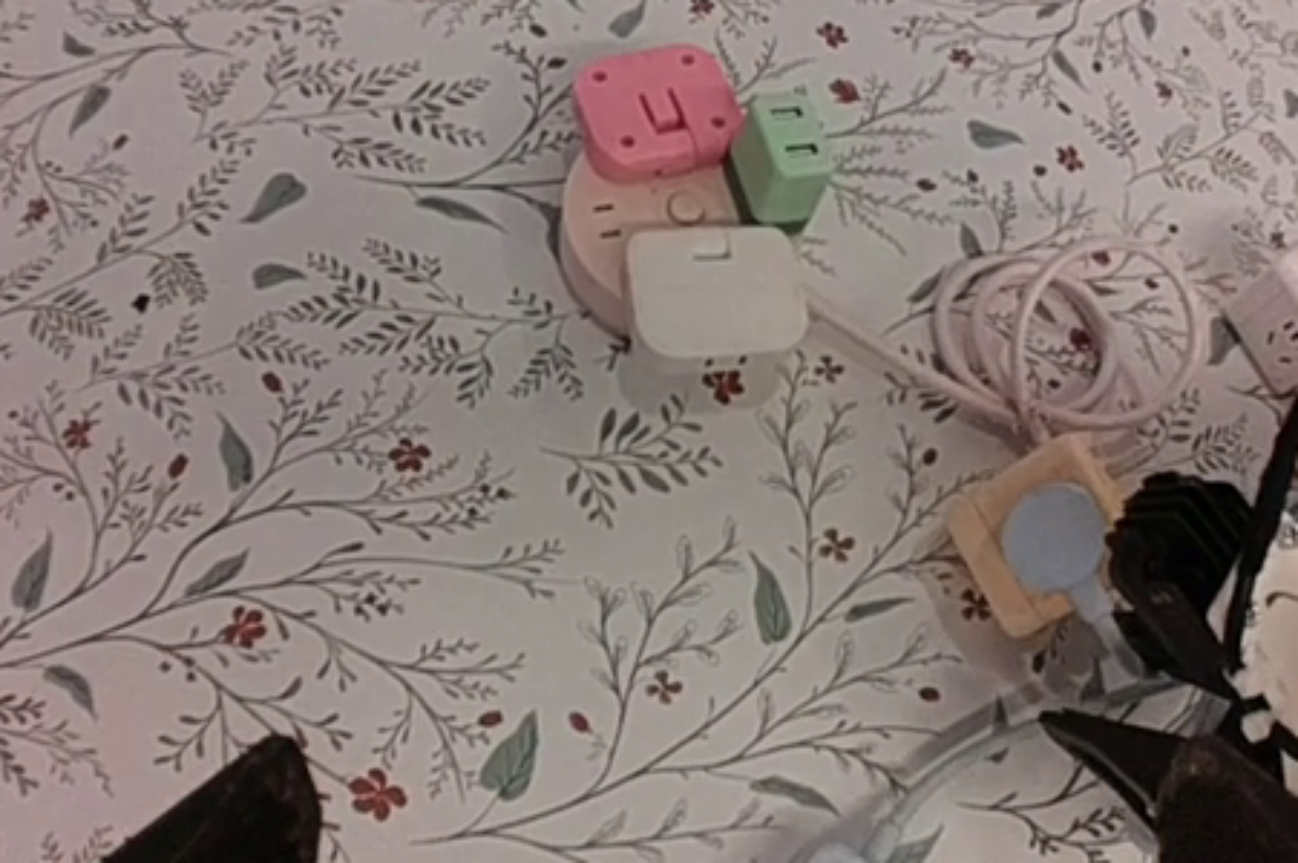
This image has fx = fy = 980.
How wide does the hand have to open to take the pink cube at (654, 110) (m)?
About 0.066 metres.
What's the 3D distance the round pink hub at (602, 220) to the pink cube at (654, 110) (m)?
About 0.051 metres.
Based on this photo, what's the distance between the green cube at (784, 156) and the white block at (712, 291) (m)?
About 0.057 metres.
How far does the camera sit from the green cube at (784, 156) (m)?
About 0.364 metres.
